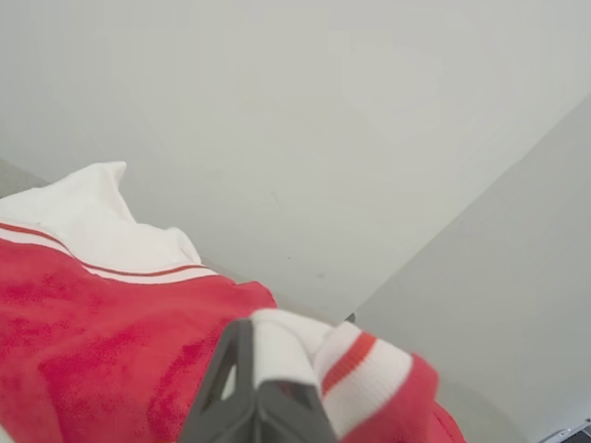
Input: I'd like the distance from the camera to the point at <207, 10>. In centimetres, please.
Output: 47.7 centimetres
Input: Looking at this photo, what's the depth of the point at <429, 112>? In centimetres, please.
Output: 60.4 centimetres
Input: What is the range offset of the point at <483, 164> behind the point at <149, 372>? In centimetres, please.
Output: 45.3 centimetres
Input: Which is closest to the camera between the point at <71, 388> and the point at <518, 223>?
Output: the point at <71, 388>
